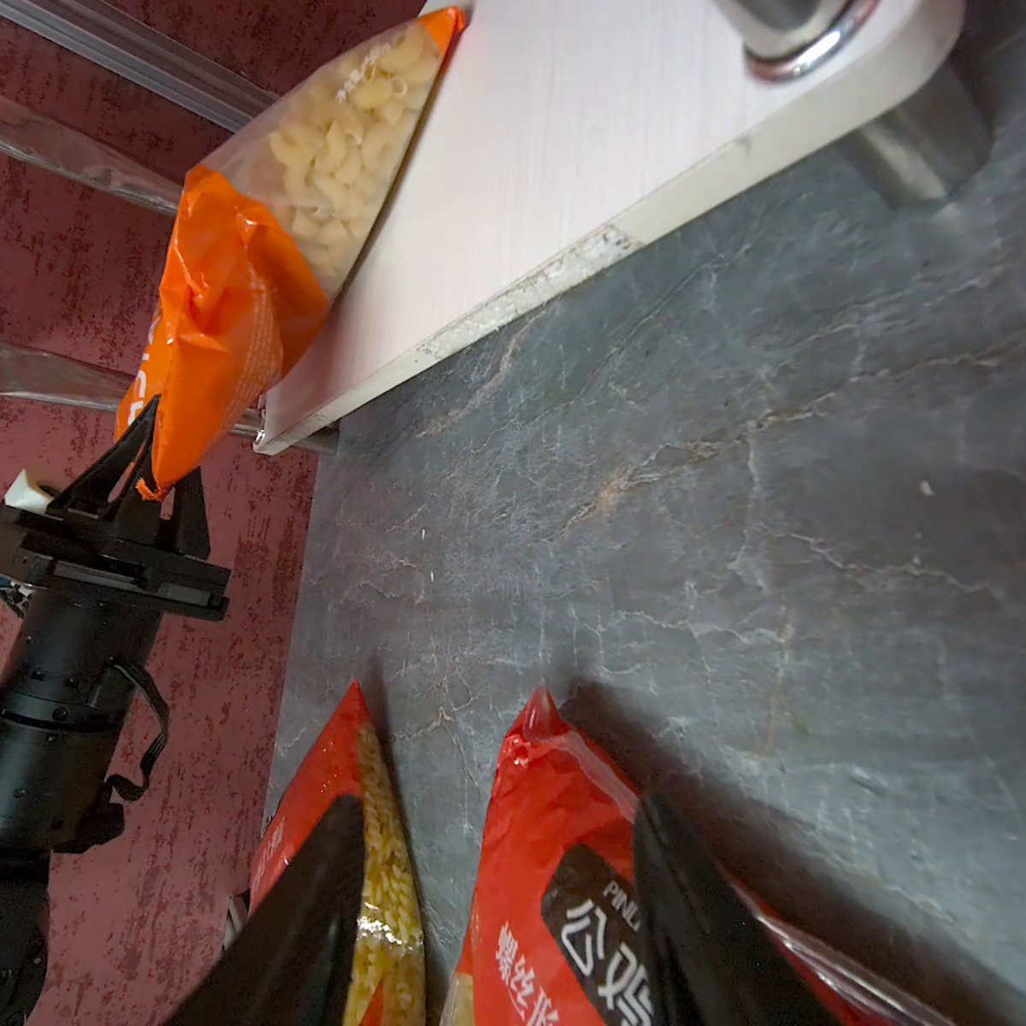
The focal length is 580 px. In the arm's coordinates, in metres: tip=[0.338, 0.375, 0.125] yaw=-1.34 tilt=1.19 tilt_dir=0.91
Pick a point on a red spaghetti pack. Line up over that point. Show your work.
Red spaghetti pack: at (553, 956)
Spot straight below the gripper: (834, 783)
Offset right in the image ≈ -0.061 m
Offset up in the image ≈ -0.043 m
Image right, in the arm's axes = (cos(yaw), sin(yaw)) = (cos(-1.34), sin(-1.34)) = (0.229, -0.973)
Image up, in the arm's axes = (-sin(yaw), cos(yaw)) = (0.973, 0.229)
Move = offset right × image right + offset up × image up = -0.061 × (0.229, -0.973) + (-0.043) × (0.973, 0.229) = (-0.056, 0.050) m
New position = tip + move = (0.338, 0.375) + (-0.056, 0.050) = (0.282, 0.425) m
Length of the move = √((-0.056)² + 0.050²) = 0.075 m
Lined up before moving (within 0.02 m)? 0.075 ≥ 0.02, so no
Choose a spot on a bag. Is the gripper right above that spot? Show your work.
Bag: at (285, 194)
Spot straight below the gripper: (834, 783)
Offset right in the image ≈ -0.161 m
Offset up in the image ≈ 0.256 m
Image right, in the arm's axes = (cos(yaw), sin(yaw)) = (cos(-1.34), sin(-1.34)) = (0.229, -0.973)
Image up, in the arm's axes = (-sin(yaw), cos(yaw)) = (0.973, 0.229)
Move = offset right × image right + offset up × image up = -0.161 × (0.229, -0.973) + 0.256 × (0.973, 0.229) = (0.212, 0.215) m
New position = tip + move = (0.338, 0.375) + (0.212, 0.215) = (0.550, 0.590) m
Length of the move = √(0.212² + 0.215²) = 0.302 m
Lined up (within 0.02 m)? 0.302 ≥ 0.02, so no
